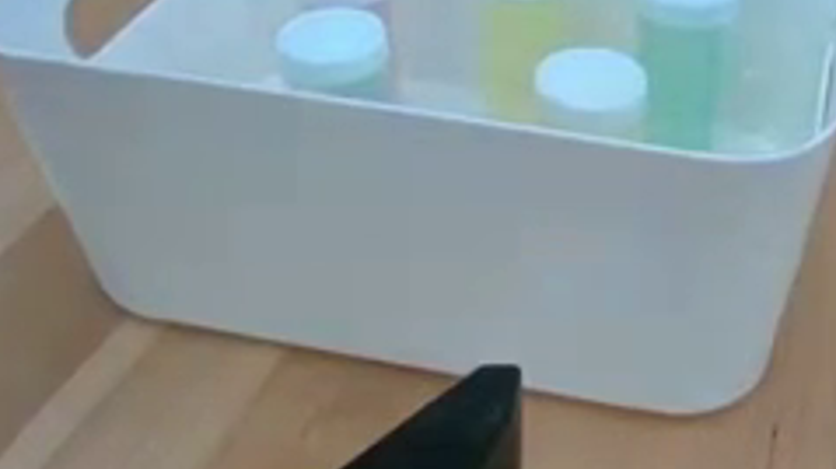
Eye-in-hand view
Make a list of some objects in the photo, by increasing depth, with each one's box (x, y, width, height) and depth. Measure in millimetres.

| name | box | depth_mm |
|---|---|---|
| small bottle white cap | [535, 49, 112, 87] | 263 |
| small bottle white cap | [276, 7, 112, 84] | 277 |

